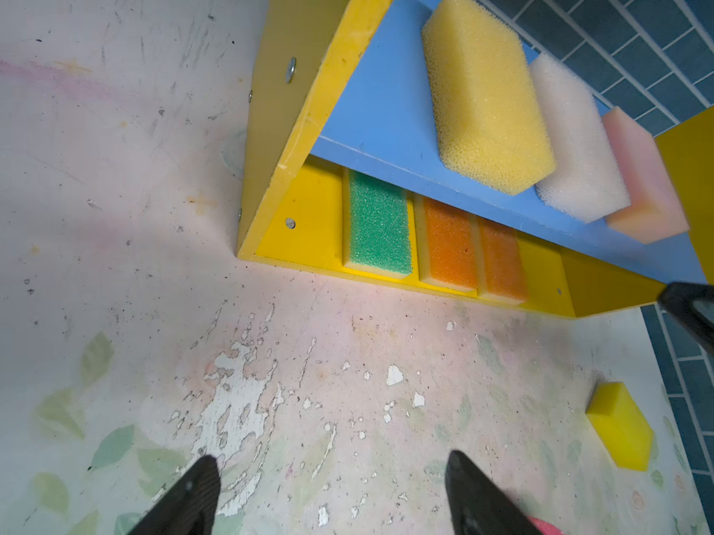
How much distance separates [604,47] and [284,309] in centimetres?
65.0

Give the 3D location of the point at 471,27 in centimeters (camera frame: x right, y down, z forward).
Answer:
(6.6, -13.2, 19.8)

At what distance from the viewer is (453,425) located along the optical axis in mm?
311

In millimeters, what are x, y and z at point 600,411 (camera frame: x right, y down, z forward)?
(334, 188, 435)

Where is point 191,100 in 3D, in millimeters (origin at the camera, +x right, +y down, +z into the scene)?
(-155, -144, 278)

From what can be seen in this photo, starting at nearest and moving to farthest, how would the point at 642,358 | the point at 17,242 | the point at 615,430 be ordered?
the point at 17,242 → the point at 615,430 → the point at 642,358

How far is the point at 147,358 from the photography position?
0.633 feet

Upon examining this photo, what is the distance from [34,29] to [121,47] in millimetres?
56

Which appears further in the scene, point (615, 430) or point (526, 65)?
point (615, 430)

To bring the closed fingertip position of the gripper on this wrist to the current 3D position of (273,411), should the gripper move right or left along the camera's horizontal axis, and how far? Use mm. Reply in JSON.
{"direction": "left", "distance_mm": 57}

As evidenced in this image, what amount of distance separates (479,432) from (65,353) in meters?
0.372

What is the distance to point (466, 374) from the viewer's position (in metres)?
0.344

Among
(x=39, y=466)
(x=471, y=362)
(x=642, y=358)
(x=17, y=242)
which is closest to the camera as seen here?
(x=39, y=466)

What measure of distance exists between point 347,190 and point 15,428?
0.950 feet

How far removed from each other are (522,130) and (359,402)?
0.222 metres

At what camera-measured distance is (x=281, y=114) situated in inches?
6.35

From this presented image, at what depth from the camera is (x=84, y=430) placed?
0.163 meters

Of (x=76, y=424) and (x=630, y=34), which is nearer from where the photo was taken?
(x=76, y=424)

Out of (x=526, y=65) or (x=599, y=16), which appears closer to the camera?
(x=526, y=65)

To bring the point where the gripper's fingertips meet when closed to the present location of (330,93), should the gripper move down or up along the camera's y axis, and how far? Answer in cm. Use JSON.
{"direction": "up", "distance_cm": 12.1}

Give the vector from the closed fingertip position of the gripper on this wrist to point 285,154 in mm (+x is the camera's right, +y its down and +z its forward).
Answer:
(-26, -110, 60)

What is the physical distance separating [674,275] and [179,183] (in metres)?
0.481

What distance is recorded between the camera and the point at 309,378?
0.248m

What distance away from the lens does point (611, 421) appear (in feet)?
1.383

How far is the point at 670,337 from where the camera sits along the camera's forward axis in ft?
2.162

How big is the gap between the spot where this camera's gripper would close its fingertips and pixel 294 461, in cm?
16.0

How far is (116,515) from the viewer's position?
157mm
